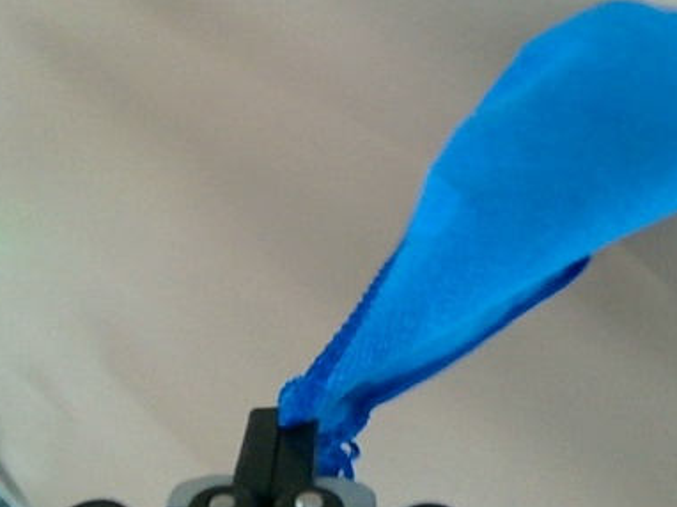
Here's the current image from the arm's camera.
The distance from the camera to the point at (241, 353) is 62.3 cm.
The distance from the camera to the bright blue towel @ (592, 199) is 19.1 cm.
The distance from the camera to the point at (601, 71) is 24.5 cm.
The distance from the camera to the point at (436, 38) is 44.1 cm.
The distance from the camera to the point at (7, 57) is 67.9 cm.
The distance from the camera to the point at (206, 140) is 56.8 cm.
